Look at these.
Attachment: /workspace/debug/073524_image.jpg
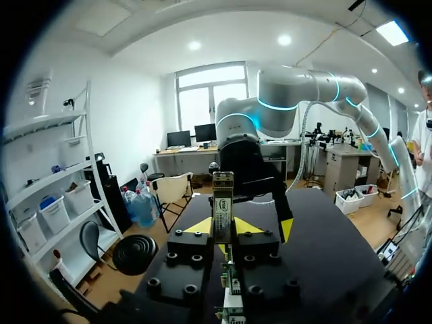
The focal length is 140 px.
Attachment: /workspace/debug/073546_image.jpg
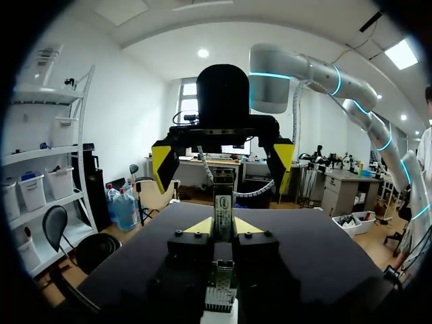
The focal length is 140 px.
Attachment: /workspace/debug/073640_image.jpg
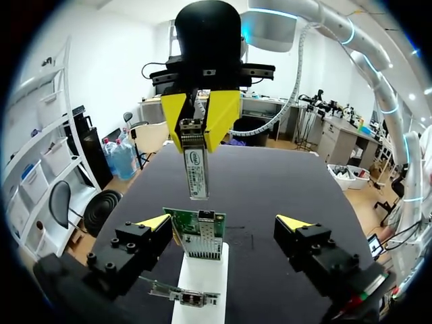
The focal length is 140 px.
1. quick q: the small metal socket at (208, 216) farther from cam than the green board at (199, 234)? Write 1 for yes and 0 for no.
0
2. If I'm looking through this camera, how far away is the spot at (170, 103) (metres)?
0.12 metres
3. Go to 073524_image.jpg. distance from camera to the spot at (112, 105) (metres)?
1.58 metres
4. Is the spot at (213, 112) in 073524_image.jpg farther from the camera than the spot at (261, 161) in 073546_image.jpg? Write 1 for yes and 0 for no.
1
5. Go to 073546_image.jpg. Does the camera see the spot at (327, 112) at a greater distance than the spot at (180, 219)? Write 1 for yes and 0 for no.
1
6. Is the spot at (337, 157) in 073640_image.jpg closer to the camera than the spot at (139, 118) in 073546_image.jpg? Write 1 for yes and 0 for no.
1
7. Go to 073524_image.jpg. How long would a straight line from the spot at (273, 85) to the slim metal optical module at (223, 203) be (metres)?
0.24 metres
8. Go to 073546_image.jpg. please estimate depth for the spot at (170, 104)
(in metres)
3.07 metres
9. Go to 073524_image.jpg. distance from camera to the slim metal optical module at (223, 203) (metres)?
0.12 metres
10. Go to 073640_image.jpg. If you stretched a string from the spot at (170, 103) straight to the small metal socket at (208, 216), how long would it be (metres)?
0.12 metres
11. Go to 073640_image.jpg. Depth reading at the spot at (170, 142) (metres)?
0.59 metres
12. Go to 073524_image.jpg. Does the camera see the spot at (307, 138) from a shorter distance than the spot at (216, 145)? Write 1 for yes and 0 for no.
1
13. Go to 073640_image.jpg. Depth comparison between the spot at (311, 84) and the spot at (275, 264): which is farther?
the spot at (311, 84)
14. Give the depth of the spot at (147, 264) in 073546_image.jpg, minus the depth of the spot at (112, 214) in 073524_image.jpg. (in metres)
-1.03 metres
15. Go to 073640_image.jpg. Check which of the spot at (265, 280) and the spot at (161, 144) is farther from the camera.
the spot at (161, 144)
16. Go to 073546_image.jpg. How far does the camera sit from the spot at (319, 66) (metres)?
0.22 metres
